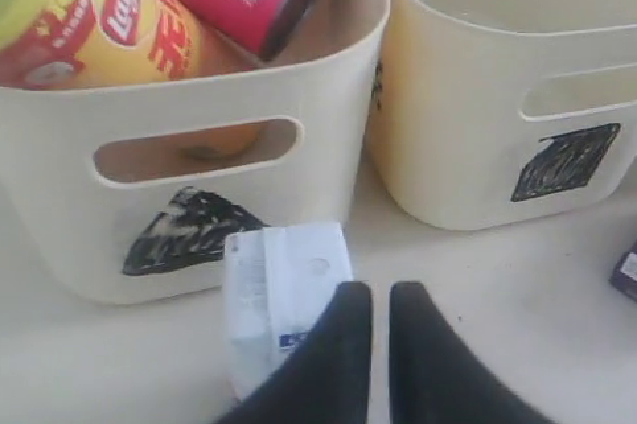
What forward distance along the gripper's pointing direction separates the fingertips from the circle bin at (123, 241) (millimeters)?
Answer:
around 158 mm
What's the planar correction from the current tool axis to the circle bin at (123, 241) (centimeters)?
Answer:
left by 11.7 cm / down by 5.5 cm
